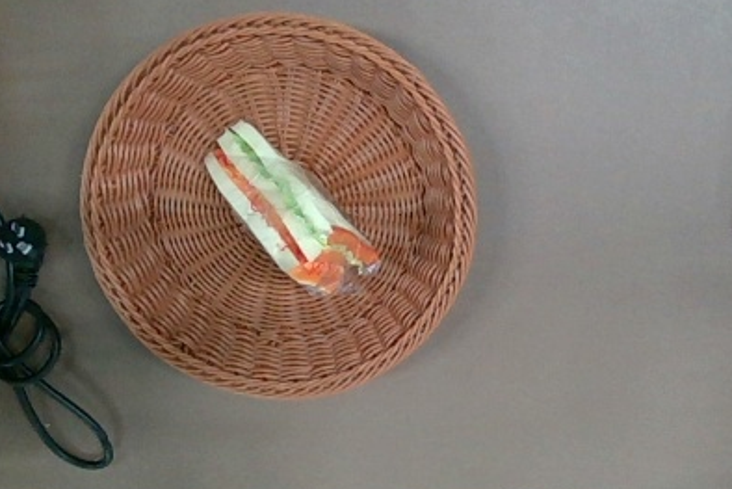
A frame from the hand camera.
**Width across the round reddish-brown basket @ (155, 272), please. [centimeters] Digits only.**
29

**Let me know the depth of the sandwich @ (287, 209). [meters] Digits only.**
0.49

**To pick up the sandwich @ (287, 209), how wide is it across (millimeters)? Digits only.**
55

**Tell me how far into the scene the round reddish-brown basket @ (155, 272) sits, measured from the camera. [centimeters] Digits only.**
57

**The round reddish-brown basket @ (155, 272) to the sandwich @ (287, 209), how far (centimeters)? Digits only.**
15

